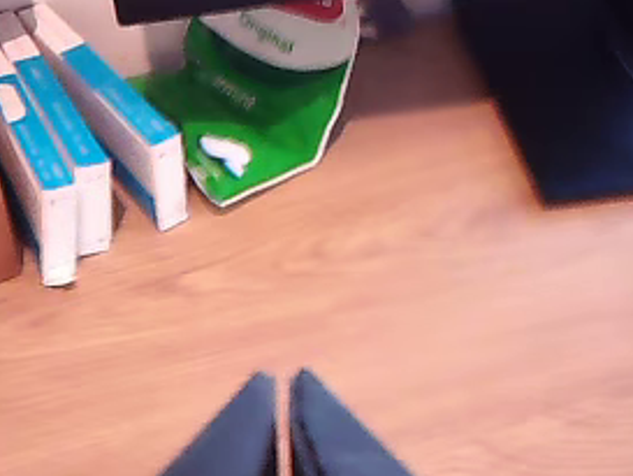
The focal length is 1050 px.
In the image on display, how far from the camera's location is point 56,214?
448 millimetres

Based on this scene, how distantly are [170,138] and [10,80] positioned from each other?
0.319 feet

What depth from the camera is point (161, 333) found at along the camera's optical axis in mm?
462

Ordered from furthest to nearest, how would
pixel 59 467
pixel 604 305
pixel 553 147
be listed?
pixel 553 147 > pixel 604 305 > pixel 59 467

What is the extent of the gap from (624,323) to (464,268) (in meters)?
0.074

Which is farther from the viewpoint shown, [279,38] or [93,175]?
[279,38]

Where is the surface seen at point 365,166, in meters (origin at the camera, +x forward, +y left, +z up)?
(0.550, -0.025, 0.038)

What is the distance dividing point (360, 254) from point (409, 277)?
0.027m

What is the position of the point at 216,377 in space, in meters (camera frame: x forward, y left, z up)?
(0.446, 0.042, -0.059)

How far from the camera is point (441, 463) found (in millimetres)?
421

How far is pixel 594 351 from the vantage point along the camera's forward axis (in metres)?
0.466

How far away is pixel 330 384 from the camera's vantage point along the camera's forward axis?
1.464 ft

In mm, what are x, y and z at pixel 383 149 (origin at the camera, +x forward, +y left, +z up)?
(560, -36, 47)

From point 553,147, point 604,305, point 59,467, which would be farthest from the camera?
point 553,147

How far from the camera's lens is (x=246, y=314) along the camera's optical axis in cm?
47.1

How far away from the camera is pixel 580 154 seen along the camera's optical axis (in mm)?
556

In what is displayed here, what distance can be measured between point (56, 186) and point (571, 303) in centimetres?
23.6

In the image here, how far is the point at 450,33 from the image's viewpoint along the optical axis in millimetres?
645

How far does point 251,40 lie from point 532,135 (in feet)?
0.522

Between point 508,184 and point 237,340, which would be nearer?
point 237,340

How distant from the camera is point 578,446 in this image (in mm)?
430

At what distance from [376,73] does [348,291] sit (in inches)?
6.89

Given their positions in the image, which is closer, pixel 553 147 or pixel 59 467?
pixel 59 467
